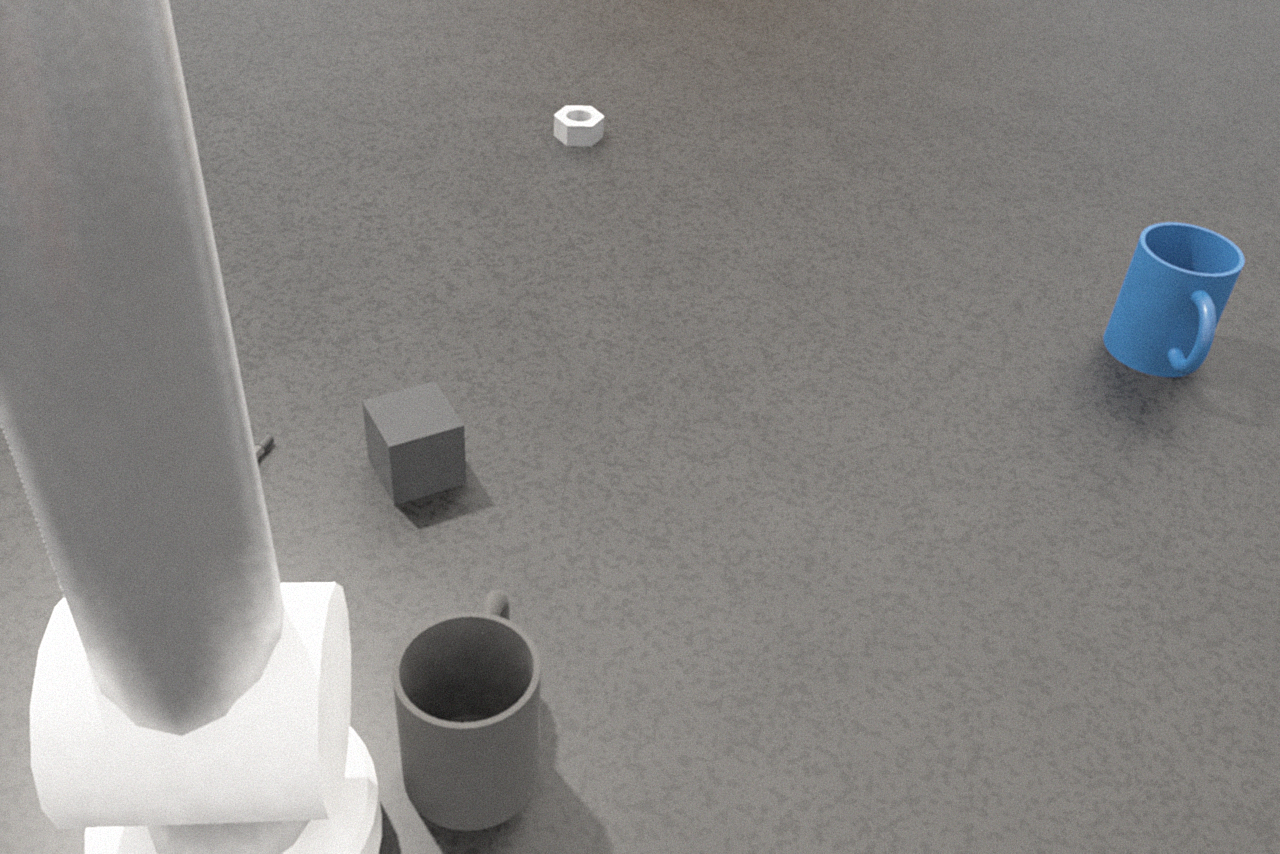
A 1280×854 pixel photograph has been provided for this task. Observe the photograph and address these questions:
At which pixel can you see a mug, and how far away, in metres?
(466,688), 0.614 metres

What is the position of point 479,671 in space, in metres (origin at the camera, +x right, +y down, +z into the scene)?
(-0.078, 0.119, 0.607)

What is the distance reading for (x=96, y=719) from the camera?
17.85 inches

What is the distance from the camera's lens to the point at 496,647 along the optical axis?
0.592 meters

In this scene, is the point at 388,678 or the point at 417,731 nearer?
the point at 417,731

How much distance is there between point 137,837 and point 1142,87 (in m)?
1.175

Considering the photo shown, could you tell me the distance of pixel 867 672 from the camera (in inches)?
26.39

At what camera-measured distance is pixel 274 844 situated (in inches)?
20.61

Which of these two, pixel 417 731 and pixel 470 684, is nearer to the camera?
pixel 417 731

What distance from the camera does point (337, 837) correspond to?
21.18 inches

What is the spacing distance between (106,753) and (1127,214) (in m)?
0.927

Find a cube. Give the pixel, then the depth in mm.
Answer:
(415,442), 725 mm

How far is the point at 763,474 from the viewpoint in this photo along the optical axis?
78.8 centimetres

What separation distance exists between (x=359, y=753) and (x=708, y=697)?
183mm

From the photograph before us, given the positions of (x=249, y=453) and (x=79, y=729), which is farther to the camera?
(x=79, y=729)

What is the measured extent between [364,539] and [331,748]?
240 millimetres

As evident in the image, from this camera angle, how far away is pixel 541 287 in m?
0.935

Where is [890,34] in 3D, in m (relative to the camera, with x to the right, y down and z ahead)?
(0.272, -0.427, 1.350)

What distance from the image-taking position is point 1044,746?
64.0cm
